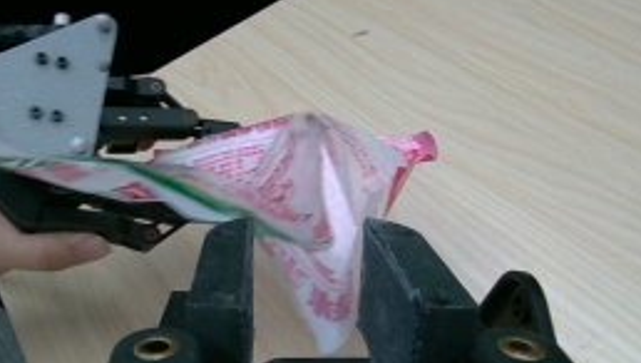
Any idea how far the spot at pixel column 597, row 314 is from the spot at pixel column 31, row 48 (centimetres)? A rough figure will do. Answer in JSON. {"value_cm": 31}
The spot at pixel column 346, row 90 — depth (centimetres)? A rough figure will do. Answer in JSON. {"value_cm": 47}
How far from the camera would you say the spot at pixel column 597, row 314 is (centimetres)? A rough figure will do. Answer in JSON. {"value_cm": 32}
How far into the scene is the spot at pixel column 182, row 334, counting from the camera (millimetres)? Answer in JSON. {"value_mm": 70}
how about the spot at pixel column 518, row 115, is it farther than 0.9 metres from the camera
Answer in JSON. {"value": false}
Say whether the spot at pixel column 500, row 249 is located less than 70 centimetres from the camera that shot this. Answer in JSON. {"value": true}
